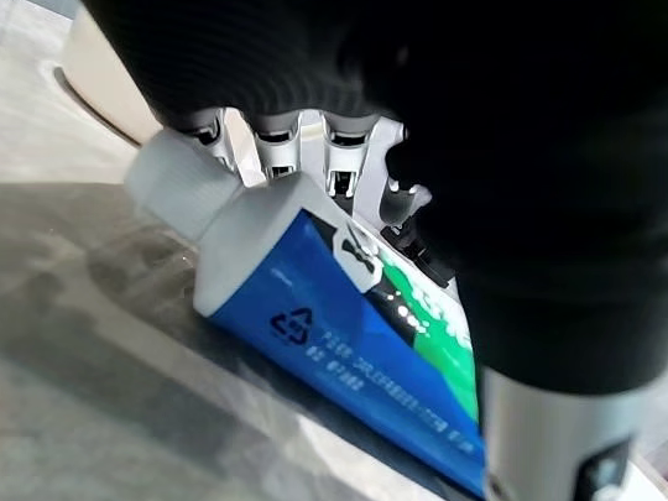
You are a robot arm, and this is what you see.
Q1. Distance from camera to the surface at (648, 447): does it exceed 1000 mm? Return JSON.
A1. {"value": false}

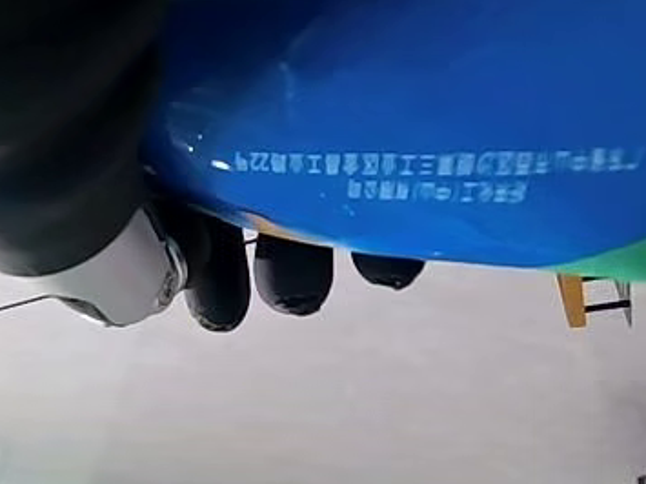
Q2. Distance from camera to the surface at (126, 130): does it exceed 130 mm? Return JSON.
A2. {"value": false}

